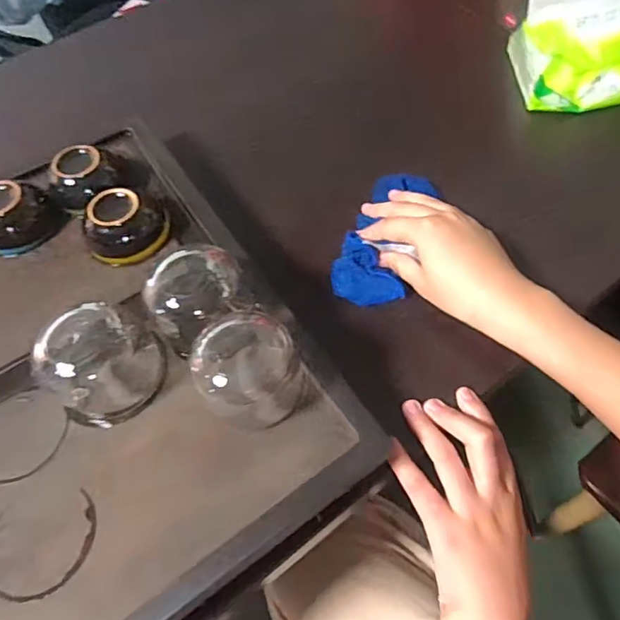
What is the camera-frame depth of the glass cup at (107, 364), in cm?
32.0
